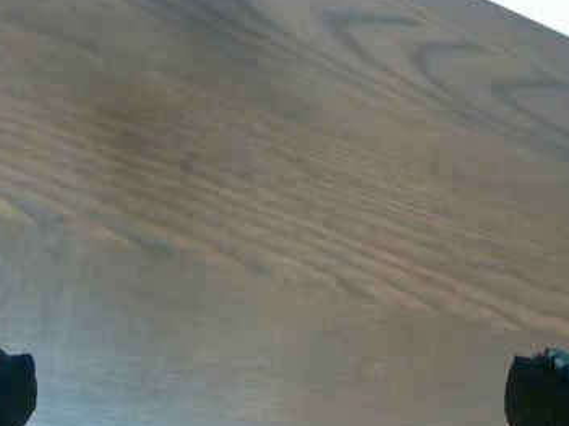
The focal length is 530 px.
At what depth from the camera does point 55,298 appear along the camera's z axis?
0.37 meters

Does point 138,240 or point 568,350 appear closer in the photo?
point 138,240

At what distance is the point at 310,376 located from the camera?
0.43 meters

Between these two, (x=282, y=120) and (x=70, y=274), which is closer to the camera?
(x=70, y=274)

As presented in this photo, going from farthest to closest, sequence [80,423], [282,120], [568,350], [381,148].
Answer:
[568,350] → [381,148] → [282,120] → [80,423]

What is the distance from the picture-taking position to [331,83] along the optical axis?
484 mm

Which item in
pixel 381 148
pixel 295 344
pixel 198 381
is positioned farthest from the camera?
pixel 381 148

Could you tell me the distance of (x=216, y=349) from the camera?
0.40 meters

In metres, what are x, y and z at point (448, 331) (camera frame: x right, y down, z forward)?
(0.148, 0.107, 0.483)

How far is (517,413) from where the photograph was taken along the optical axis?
0.10 m

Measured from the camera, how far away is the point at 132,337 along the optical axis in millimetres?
383

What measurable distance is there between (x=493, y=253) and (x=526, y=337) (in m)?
0.09

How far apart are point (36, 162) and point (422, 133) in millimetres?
344

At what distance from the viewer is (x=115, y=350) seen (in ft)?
1.24

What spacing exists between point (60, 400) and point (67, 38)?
269mm

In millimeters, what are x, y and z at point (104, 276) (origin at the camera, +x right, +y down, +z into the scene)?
(-131, 46, 383)

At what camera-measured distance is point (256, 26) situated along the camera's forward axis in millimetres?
466

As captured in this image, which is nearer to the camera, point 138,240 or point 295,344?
point 138,240

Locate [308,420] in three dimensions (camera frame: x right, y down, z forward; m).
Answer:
(0.019, 0.163, 0.421)

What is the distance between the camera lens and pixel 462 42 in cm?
55.4

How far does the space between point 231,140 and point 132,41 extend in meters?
0.11

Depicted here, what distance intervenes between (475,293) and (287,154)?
0.22m

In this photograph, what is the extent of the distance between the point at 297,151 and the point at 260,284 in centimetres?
12.0
